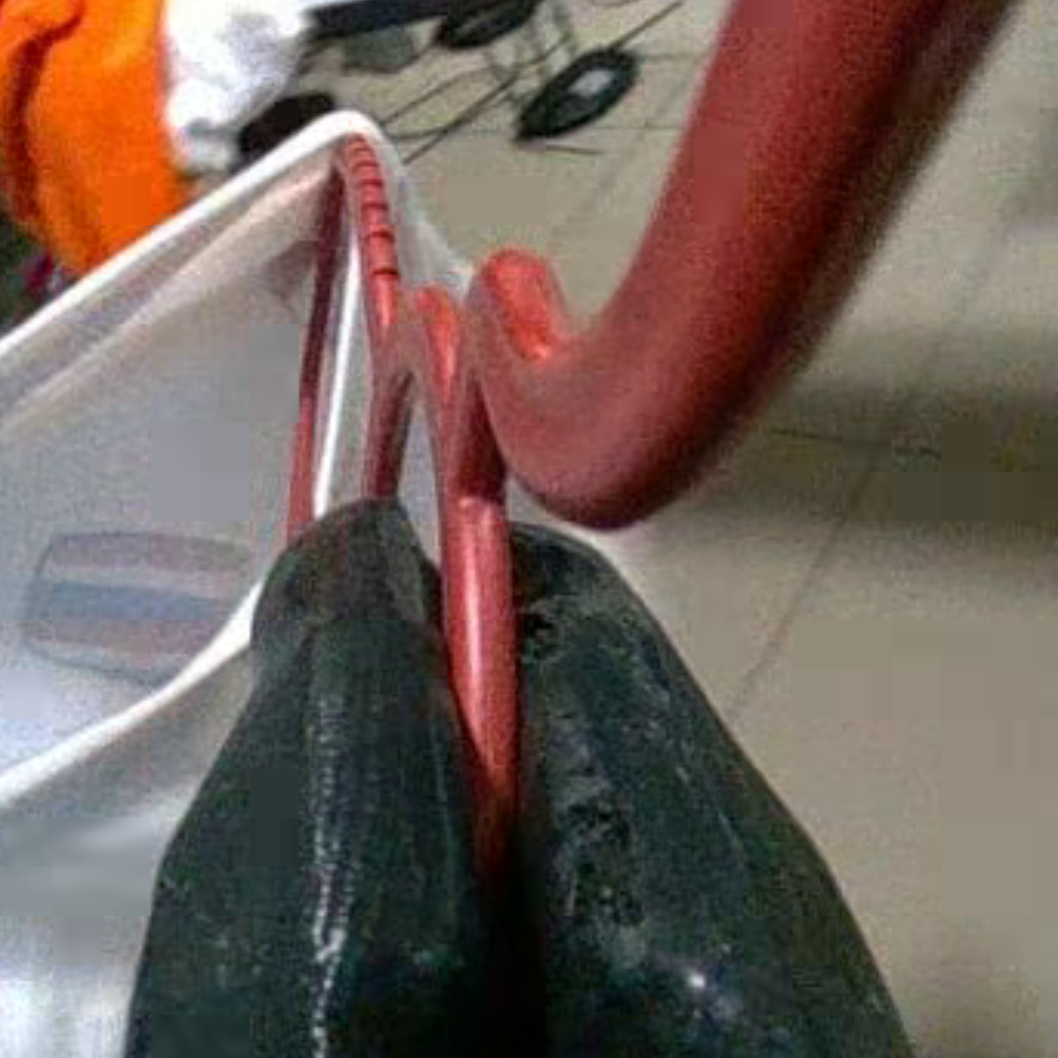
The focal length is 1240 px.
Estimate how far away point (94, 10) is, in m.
0.707
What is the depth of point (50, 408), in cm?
20.4
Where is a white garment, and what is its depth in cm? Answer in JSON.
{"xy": [235, 23], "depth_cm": 65.7}
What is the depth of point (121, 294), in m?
0.198
